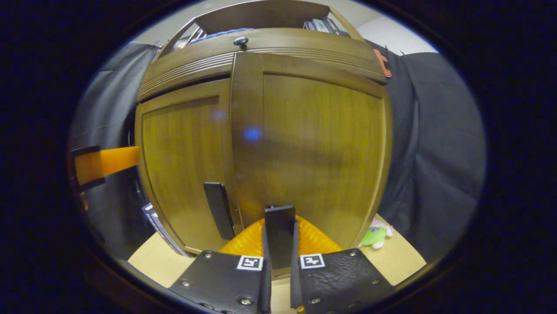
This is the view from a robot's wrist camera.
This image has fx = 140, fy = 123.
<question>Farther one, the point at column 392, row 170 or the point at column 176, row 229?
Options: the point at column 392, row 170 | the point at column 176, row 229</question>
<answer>the point at column 392, row 170</answer>
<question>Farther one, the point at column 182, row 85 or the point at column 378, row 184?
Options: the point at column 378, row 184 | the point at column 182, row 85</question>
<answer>the point at column 378, row 184</answer>
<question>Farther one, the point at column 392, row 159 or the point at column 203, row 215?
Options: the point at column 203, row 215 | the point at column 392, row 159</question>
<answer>the point at column 392, row 159</answer>
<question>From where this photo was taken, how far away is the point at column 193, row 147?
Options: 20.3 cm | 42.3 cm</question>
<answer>20.3 cm</answer>
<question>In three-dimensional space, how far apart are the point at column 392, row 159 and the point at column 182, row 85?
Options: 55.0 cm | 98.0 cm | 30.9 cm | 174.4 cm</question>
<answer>98.0 cm</answer>
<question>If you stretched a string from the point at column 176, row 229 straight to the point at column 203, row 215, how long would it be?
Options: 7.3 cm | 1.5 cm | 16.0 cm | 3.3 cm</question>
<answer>16.0 cm</answer>
